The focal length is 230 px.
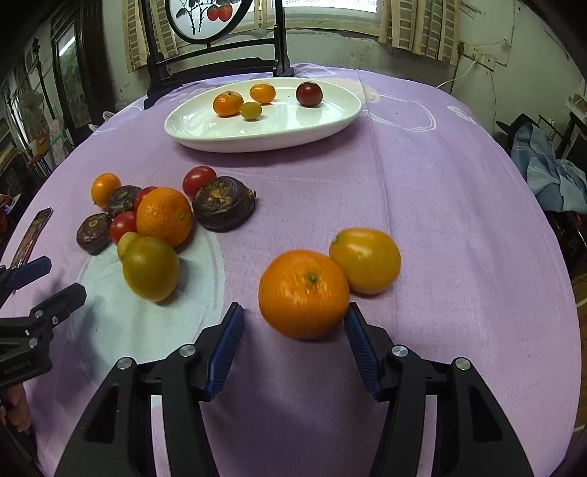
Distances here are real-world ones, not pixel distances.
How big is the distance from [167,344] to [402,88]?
55.7 centimetres

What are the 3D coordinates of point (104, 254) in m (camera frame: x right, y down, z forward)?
(-0.171, 0.004, 0.150)

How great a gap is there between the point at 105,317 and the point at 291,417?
145 mm

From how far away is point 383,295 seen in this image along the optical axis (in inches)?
5.02

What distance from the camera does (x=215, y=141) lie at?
17.2cm

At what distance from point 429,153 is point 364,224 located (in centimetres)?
15.2

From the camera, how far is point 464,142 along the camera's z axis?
0.23m

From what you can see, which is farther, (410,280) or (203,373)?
(410,280)

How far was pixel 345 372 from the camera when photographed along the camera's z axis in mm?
104

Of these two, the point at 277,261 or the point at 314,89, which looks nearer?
the point at 277,261

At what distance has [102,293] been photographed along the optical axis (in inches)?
5.08

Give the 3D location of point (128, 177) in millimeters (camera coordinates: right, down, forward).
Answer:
(-202, -89, 210)

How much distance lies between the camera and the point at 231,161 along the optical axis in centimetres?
20.9

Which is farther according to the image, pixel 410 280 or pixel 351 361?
pixel 410 280

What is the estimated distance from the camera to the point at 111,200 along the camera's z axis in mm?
163

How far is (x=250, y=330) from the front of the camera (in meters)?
0.12

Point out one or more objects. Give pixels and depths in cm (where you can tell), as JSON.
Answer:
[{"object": "yellow-orange fruit", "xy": [365, 259], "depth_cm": 11.0}, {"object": "white plate", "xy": [206, 136]}]

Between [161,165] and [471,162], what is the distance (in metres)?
0.38
